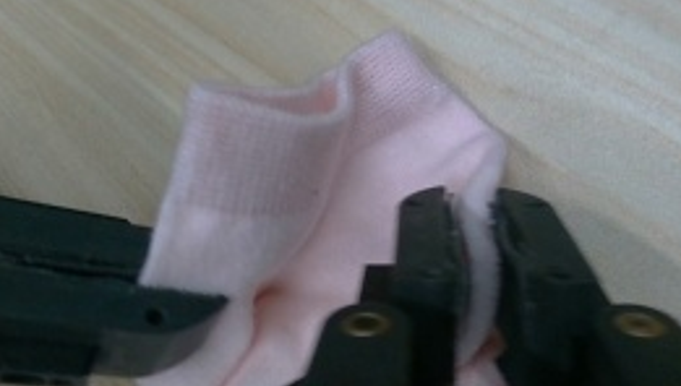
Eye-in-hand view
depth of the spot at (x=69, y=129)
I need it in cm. 16.8
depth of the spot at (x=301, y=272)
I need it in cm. 10.5
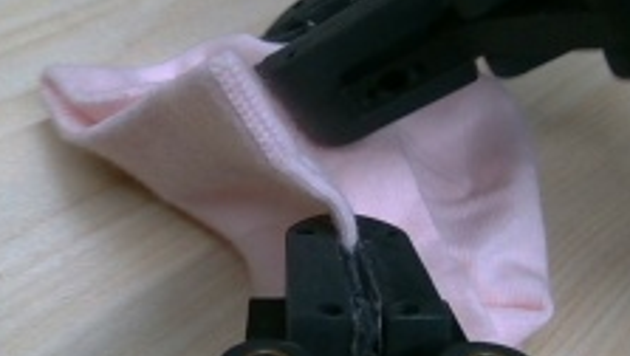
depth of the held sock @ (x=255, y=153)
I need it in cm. 9.5
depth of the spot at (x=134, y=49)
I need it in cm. 14.6
